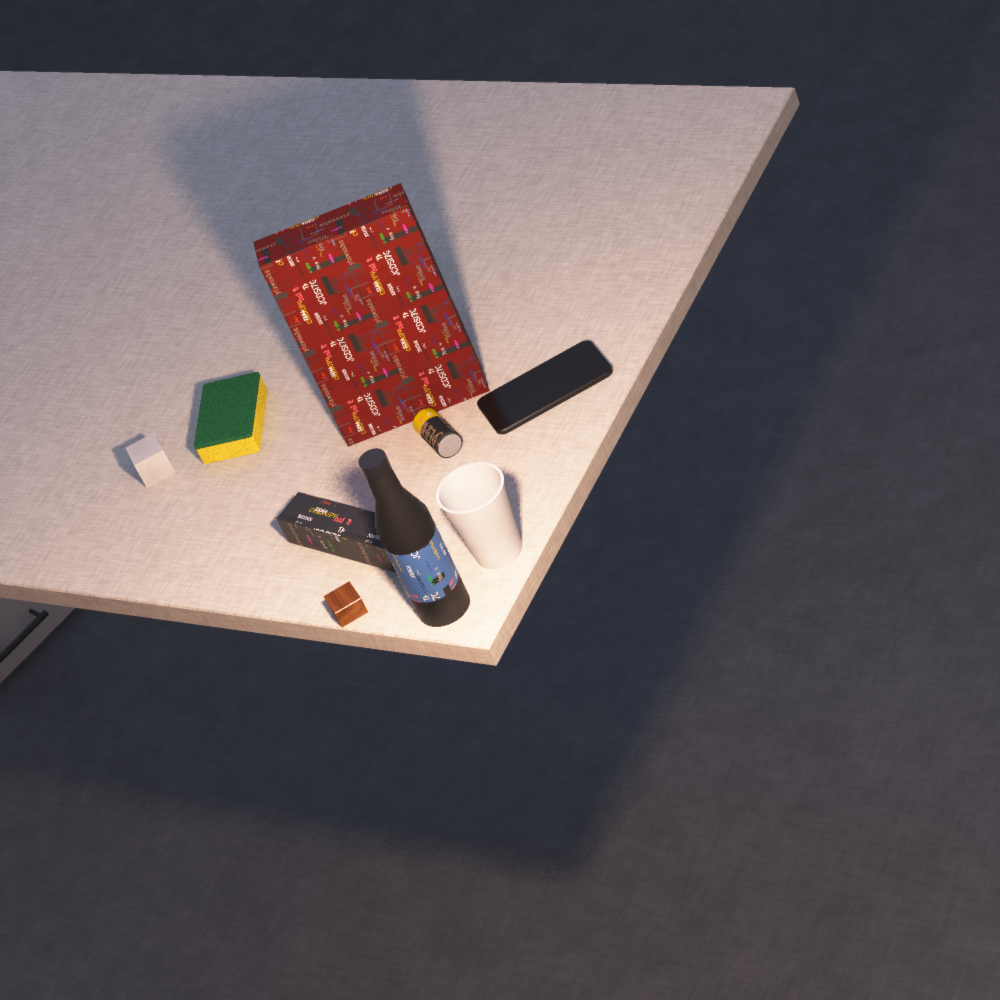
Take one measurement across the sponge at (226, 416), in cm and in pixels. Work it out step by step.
True span ≈ 8.2 cm
Edges: (199, 413), (263, 422)
Span in the image = √((263 - 199)² + (422 - 413)²) = 65 px
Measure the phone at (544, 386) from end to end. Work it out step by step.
True span ≈ 15.3 cm
Edges: (487, 419), (602, 355)
Span in the image = √((602 - 487)² + (419 - 355)²) = 132 px
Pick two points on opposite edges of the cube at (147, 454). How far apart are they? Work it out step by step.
True span ≈ 5.4 cm
Edges: (139, 440), (160, 479)
Span in the image = √((160 - 139)² + (479 - 440)²) = 44 px
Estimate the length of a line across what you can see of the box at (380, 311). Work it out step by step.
True span ≈ 18.2 cm
Edges: (299, 348), (445, 283)
Span in the image = √((445 - 299)² + (348 - 283)²) = 160 px
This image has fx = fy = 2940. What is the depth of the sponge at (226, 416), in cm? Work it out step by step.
Depth = focal length × true span / span in the image = 2940 × 8.2 / 65 = 370.9 cm
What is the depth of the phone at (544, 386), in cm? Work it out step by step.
Depth = focal length × true span / span in the image = 2940 × 15.3 / 132 = 340.8 cm
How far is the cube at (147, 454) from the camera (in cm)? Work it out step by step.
Depth = focal length × true span / span in the image = 2940 × 5.4 / 44 = 360.8 cm
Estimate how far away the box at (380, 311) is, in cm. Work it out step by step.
Depth = focal length × true span / span in the image = 2940 × 18.2 / 160 = 334.4 cm
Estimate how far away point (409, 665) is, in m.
4.417
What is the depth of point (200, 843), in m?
4.295
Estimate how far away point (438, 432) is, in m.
3.362
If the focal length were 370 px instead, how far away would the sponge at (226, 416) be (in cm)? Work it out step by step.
Depth = focal length × true span / span in the image = 370 × 8.2 / 65 = 46.7 cm
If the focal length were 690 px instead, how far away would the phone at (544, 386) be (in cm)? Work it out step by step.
Depth = focal length × true span / span in the image = 690 × 15.3 / 132 = 80.0 cm
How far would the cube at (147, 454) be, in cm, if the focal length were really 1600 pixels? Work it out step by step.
Depth = focal length × true span / span in the image = 1600 × 5.4 / 44 = 196.4 cm
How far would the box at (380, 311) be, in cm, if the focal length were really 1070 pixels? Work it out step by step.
Depth = focal length × true span / span in the image = 1070 × 18.2 / 160 = 121.7 cm
